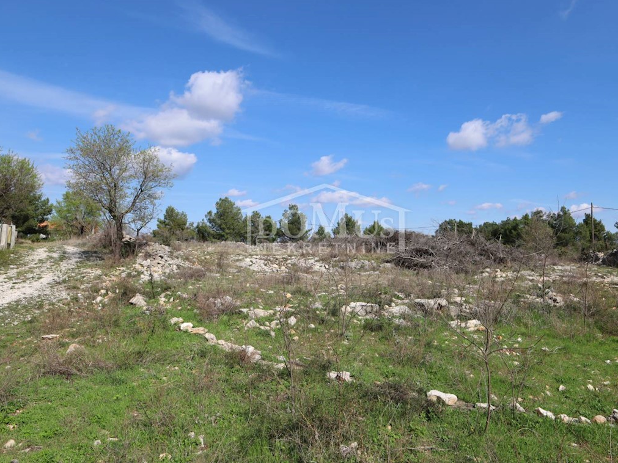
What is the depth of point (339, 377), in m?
5.06
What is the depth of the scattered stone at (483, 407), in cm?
439.8
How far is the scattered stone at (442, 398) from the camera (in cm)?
463.7
